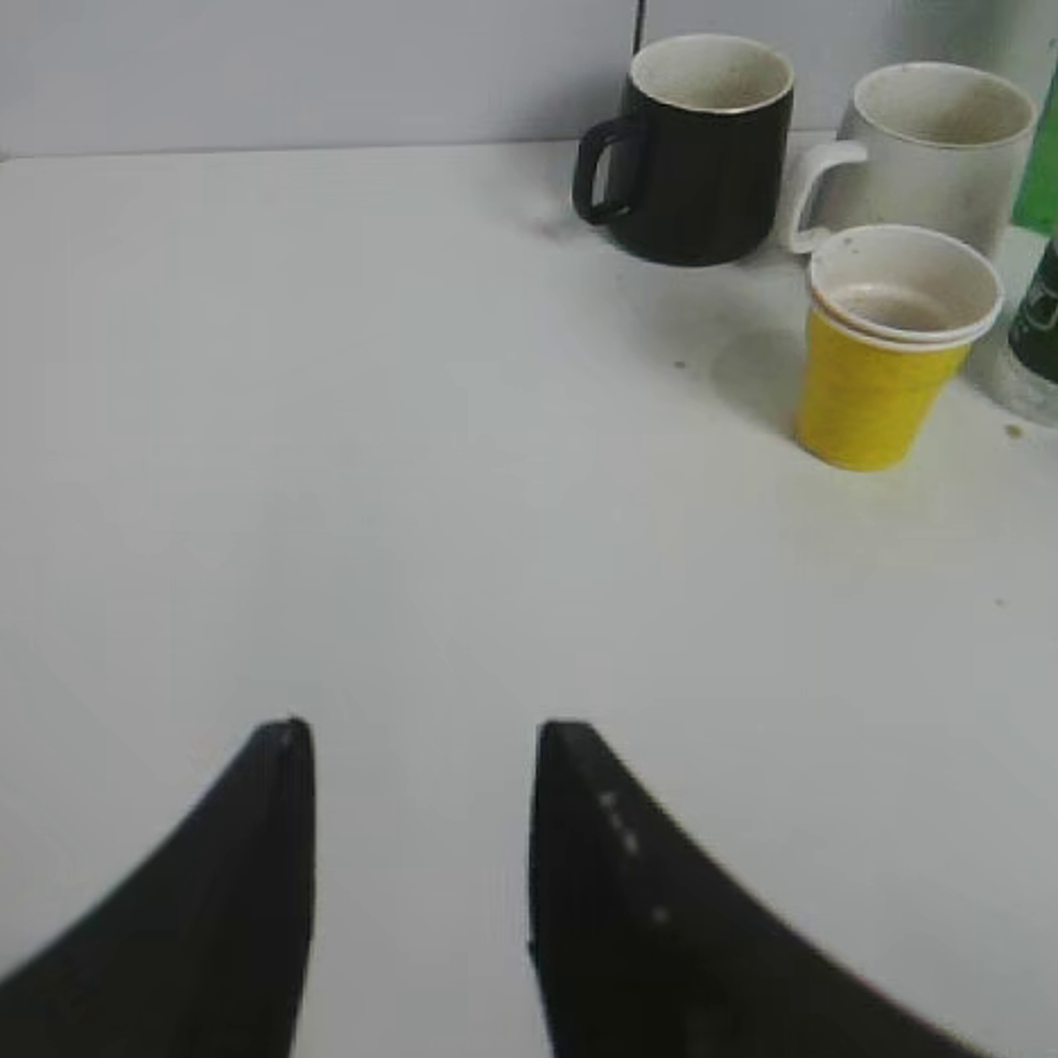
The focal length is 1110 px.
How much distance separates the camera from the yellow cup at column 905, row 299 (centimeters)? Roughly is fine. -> 46 cm.
